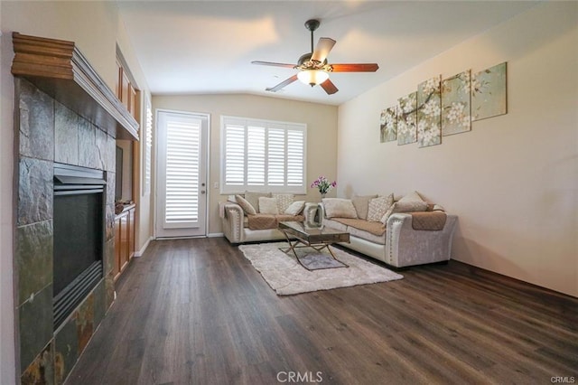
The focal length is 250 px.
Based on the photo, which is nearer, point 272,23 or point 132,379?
point 132,379

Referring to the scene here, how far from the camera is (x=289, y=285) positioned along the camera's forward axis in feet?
8.58

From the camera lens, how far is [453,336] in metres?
1.78

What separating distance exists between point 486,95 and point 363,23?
5.65 ft

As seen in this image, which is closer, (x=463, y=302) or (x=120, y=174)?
(x=463, y=302)

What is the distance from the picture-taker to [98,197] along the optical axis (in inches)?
76.6

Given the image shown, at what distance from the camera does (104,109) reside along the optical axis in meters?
1.44

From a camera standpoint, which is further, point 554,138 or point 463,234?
point 463,234

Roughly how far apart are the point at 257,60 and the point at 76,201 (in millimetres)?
2916

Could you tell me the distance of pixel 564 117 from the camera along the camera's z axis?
245 centimetres

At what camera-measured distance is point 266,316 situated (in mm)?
2031

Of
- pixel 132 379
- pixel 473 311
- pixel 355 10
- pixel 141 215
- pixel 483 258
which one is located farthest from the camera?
pixel 141 215

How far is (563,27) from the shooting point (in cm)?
245

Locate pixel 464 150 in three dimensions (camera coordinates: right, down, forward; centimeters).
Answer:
(228, -55, 331)

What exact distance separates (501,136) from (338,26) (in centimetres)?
226

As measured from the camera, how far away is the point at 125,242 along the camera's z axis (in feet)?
9.87

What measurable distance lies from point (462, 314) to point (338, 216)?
253 centimetres

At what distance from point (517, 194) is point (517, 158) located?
0.39 m

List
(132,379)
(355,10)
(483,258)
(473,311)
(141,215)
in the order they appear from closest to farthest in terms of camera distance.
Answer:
(132,379) → (473,311) → (355,10) → (483,258) → (141,215)

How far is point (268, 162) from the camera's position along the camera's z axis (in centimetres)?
538

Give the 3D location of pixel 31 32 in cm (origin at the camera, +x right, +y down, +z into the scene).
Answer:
(-110, -68, 109)

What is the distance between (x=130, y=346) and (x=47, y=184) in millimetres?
1109

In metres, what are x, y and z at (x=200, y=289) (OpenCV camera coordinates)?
(-0.88, 0.96, 2.53)
